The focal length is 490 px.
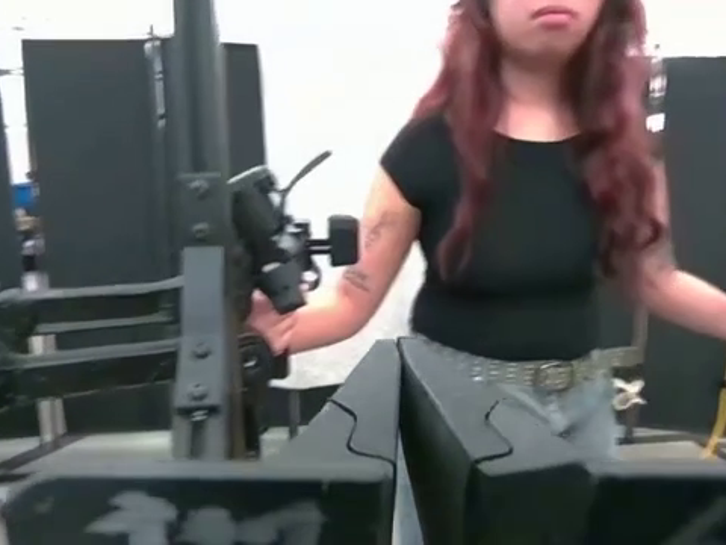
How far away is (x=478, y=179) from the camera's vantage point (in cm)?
70.2

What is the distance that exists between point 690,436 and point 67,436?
3.090 metres

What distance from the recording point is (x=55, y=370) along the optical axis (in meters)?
0.509

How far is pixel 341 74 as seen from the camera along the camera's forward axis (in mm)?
2153

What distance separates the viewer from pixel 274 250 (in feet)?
1.714

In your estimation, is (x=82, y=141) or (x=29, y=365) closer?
(x=29, y=365)

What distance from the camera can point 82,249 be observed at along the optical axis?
221.8 cm

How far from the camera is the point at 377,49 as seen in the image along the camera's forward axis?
2.143 metres

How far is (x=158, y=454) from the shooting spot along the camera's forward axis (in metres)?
2.257

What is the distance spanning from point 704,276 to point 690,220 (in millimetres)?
269

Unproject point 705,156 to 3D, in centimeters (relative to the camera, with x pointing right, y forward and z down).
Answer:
(152.7, 222.3, -51.7)

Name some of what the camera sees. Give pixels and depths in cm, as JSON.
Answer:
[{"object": "person", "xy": [525, 259], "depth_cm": 71.5}, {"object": "dark stand", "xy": [201, 303], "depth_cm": 22.0}]

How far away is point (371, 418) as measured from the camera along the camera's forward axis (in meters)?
0.068

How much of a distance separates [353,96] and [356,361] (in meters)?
1.266

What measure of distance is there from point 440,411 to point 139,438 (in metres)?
2.733

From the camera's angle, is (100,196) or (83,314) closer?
(83,314)

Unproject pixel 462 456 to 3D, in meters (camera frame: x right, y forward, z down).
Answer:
(0.013, 0.063, 0.023)

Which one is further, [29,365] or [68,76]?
[68,76]
